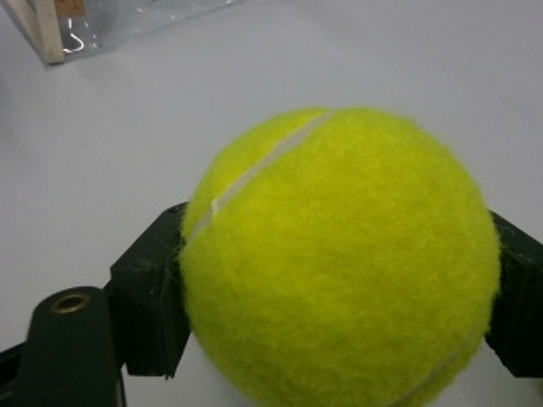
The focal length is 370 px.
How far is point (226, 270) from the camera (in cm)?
6.4
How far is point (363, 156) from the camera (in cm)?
6.4
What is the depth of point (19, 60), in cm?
23.8
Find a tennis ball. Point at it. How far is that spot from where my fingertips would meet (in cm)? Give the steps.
Where the fingertips would meet: at (323, 224), depth ≈ 11.2 cm
Tennis ball: at (338, 258), depth ≈ 6.0 cm
Forward = object depth − fingertip depth = 6.0 − 11.2 = -5.2 cm
Right of the fingertips ≈ -0.2 cm
Down from the fingertips ≈ 0.2 cm
Straight-line distance = √(forward² + right² + down²) = √((-5.2)² + (-0.2)² + 0.2²) = 5.2 cm
